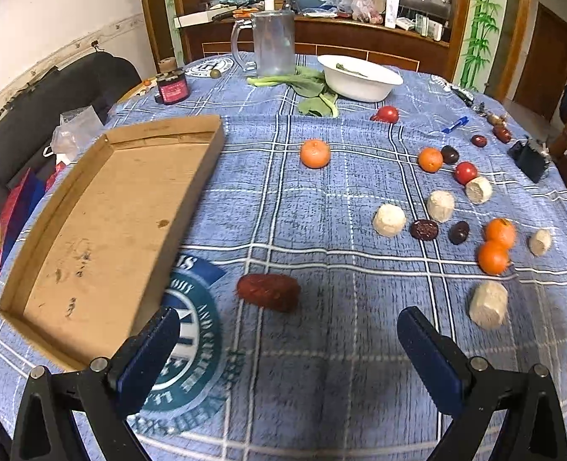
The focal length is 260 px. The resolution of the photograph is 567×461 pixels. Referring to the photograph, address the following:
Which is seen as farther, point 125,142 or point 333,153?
point 125,142

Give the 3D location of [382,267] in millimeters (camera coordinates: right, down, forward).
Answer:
(82, 30, 201)

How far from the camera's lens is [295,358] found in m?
0.16

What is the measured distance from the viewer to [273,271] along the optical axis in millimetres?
200

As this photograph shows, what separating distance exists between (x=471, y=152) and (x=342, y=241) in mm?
269

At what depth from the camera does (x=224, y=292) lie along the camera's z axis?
0.19 metres

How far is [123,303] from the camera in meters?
0.18

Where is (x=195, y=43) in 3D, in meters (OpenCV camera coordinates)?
(-0.441, -0.922, 0.973)

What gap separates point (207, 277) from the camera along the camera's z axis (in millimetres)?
199

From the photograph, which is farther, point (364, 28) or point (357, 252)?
point (364, 28)

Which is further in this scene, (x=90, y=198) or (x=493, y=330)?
(x=90, y=198)

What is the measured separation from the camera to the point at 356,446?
4.61 inches

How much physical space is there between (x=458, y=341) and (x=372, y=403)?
85mm

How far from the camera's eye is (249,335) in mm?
170

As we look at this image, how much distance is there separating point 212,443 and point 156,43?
165.0cm

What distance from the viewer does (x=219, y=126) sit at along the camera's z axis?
0.27 meters

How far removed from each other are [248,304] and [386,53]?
0.99 m
